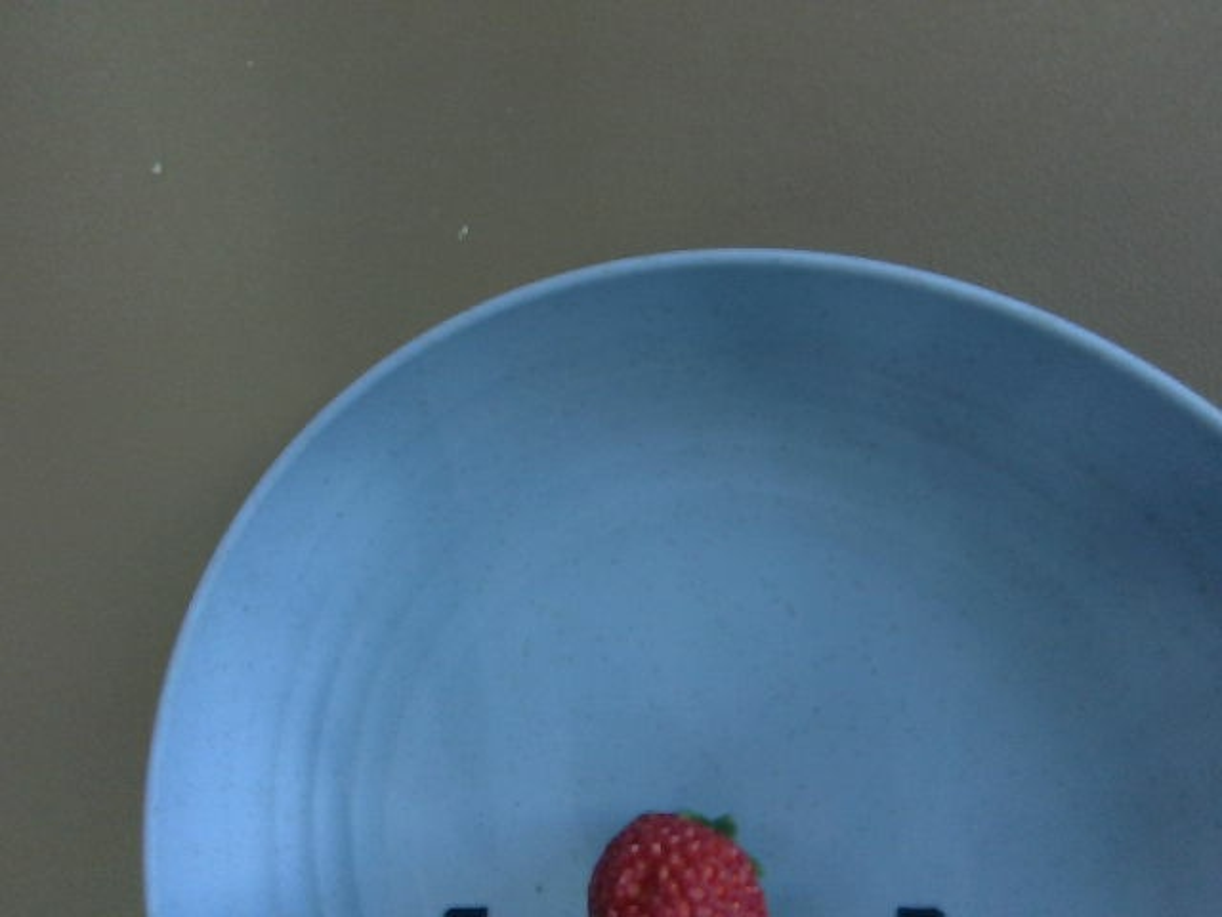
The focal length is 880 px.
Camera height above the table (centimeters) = 16.7
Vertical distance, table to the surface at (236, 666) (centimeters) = 2.4
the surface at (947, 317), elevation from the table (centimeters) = 2.3
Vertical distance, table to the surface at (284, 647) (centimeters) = 1.8
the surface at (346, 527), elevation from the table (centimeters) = 1.8
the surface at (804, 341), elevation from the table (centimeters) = 1.6
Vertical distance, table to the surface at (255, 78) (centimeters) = 0.0
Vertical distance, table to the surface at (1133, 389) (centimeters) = 2.4
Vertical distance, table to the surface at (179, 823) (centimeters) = 2.9
